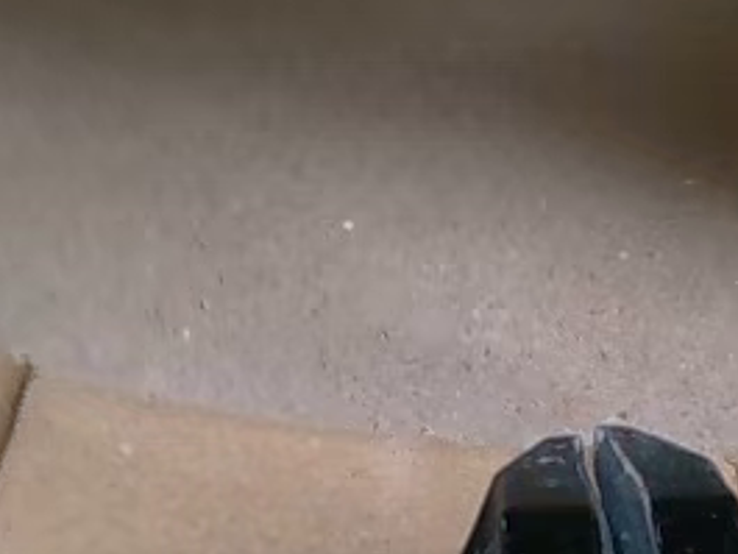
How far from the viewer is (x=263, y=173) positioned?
16.4 centimetres

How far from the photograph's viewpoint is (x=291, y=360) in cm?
13.5

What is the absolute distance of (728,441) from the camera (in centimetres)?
12.3

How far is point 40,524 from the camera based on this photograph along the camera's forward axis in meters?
0.121

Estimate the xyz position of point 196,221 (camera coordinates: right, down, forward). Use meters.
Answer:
(-0.024, -0.008, 0.159)

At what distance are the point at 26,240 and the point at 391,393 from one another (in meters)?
0.058

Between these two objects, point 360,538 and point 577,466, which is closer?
point 577,466

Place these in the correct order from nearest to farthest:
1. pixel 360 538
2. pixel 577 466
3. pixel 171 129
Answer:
1. pixel 577 466
2. pixel 360 538
3. pixel 171 129

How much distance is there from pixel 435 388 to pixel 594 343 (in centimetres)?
2.1

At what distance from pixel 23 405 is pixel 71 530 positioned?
18 mm

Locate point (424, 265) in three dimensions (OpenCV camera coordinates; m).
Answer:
(0.008, -0.001, 0.151)

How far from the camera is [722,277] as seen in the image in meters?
0.140

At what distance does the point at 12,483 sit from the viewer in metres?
0.125

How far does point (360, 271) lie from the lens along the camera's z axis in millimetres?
150

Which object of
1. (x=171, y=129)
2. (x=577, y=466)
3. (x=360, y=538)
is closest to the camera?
(x=577, y=466)

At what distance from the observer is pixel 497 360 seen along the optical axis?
0.134 m

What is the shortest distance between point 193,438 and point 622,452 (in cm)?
6.1

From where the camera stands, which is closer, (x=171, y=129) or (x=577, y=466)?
(x=577, y=466)

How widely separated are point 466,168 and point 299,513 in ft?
0.207

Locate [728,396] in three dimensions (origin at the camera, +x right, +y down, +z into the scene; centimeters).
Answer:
(4.3, 1.4, 12.7)

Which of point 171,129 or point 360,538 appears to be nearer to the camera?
point 360,538

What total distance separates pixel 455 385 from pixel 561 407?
0.013 m

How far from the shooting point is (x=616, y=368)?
5.18 inches
